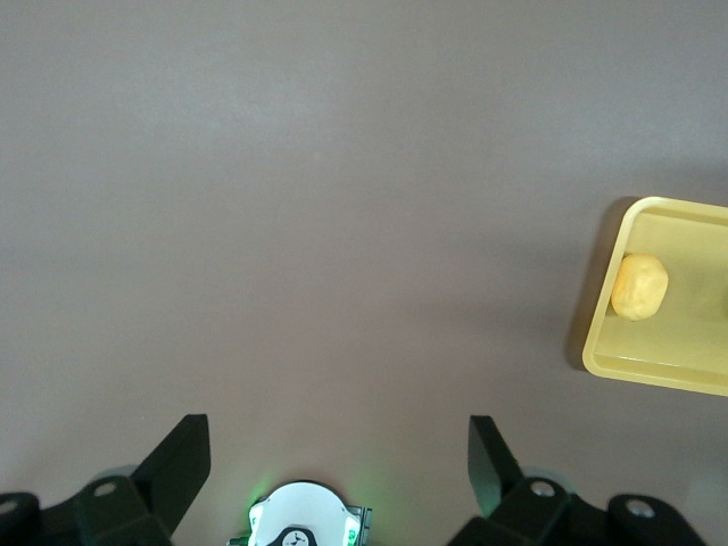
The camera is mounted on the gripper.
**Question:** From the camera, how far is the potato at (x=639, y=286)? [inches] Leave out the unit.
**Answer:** 23.1

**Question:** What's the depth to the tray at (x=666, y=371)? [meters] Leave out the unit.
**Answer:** 0.648

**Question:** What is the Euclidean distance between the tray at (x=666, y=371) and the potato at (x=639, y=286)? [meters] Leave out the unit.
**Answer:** 0.161

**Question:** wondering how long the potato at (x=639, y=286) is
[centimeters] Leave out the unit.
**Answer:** 9.3

